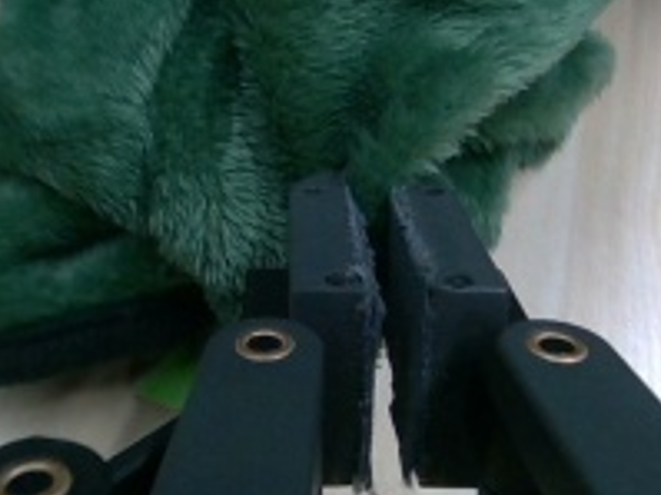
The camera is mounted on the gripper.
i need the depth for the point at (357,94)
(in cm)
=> approximately 10.7 cm
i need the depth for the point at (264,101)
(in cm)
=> approximately 12.5 cm
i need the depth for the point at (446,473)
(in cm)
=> approximately 8.4 cm
